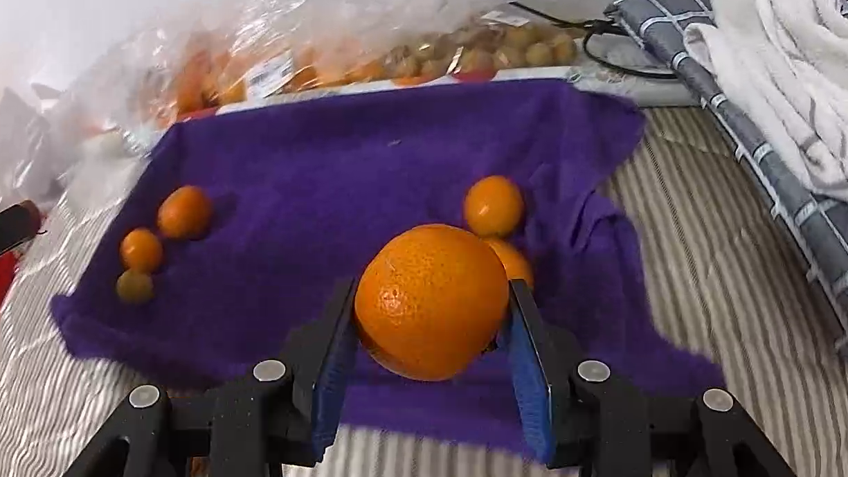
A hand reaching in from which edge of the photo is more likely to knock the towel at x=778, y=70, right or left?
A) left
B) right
B
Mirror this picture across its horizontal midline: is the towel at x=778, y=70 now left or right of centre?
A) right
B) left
A
